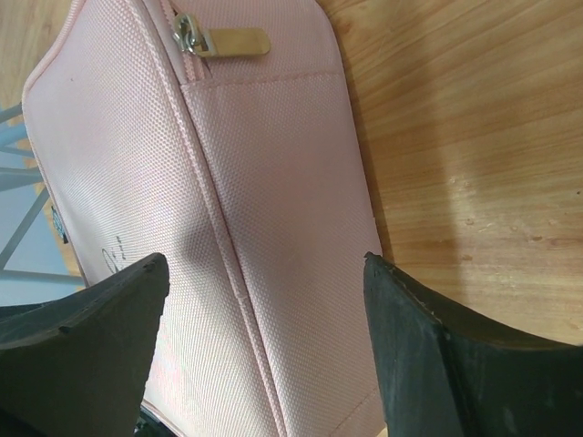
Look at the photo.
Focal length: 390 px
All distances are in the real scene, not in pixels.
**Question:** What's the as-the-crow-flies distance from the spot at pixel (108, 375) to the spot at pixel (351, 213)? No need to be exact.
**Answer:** Going straight from the spot at pixel (108, 375) to the spot at pixel (351, 213) covers 5 inches.

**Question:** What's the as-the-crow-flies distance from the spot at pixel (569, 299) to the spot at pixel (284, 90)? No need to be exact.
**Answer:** Going straight from the spot at pixel (569, 299) to the spot at pixel (284, 90) covers 5 inches.

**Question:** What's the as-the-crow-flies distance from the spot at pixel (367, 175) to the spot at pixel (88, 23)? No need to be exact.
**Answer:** Going straight from the spot at pixel (367, 175) to the spot at pixel (88, 23) covers 5 inches.

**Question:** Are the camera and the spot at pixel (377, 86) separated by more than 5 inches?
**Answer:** Yes.

